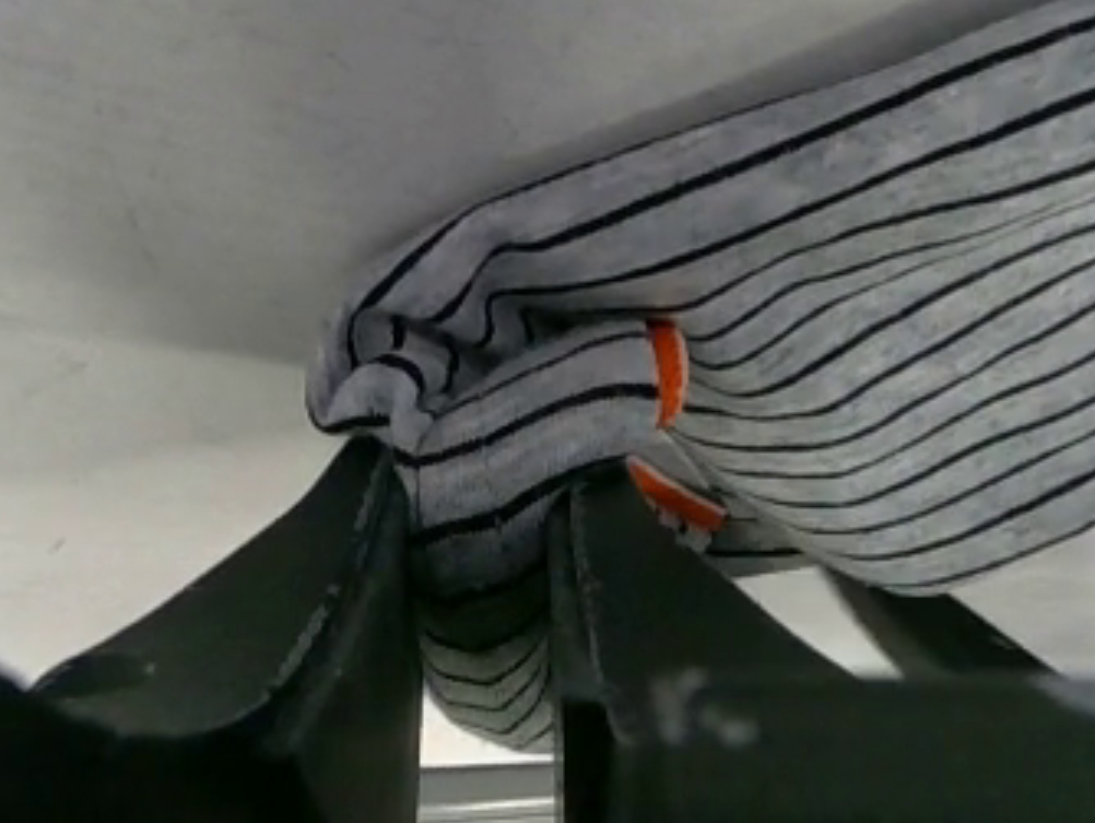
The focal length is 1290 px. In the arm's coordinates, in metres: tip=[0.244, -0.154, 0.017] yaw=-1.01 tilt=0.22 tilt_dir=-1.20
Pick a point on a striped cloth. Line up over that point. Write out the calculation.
Striped cloth: pixel (926, 313)
Going straight down, the gripper lands at: (500, 419)
Offset right in the picture ≈ 0.049 m
Offset up in the picture ≈ 0.010 m
Picture right, in the arm's axes = (cos(yaw), sin(yaw)) = (cos(-1.01), sin(-1.01)) = (0.532, -0.847)
Picture up, in the arm's axes = (-sin(yaw), cos(yaw)) = (0.847, 0.532)
Move = offset right × picture right + offset up × picture up = 0.049 × (0.532, -0.847) + 0.010 × (0.847, 0.532) = (0.035, -0.036) m
New position = tip + move = (0.244, -0.154) + (0.035, -0.036) = (0.279, -0.190) m
Length of the move = √(0.035² + (-0.036)²) = 0.050 m
Lined up already (within 0.02 m)? 0.050 ≥ 0.02, so no
